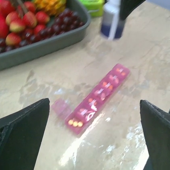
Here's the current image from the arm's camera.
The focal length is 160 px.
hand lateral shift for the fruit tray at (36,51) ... Left: 15.7 cm
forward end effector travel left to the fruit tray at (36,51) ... 22.7 cm
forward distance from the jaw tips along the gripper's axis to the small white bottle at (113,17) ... 20.1 cm
